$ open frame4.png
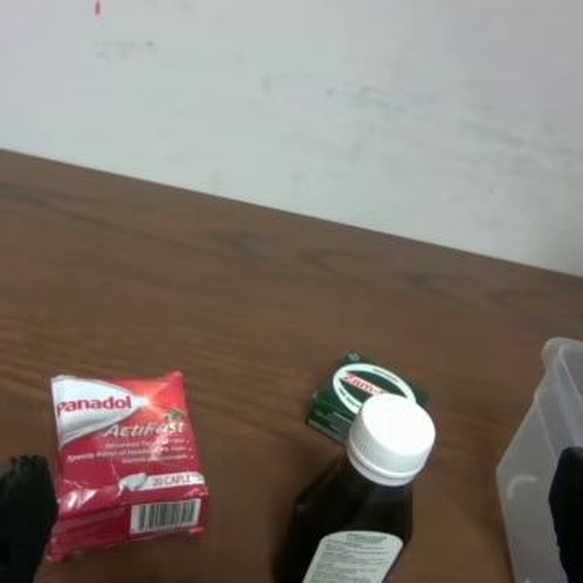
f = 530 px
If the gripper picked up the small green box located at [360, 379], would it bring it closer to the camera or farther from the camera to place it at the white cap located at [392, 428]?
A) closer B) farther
A
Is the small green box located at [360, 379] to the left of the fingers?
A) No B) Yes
A
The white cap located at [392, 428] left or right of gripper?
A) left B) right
B
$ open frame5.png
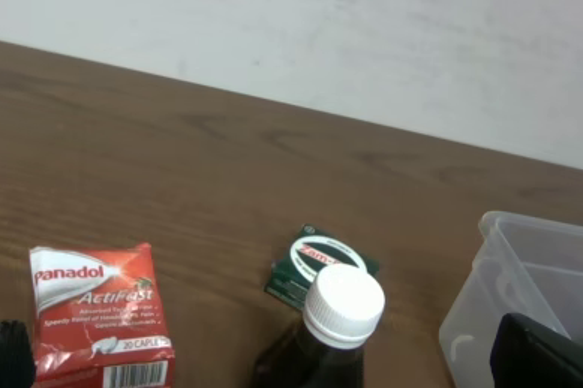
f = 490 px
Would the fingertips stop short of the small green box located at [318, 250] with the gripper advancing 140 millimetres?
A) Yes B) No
A
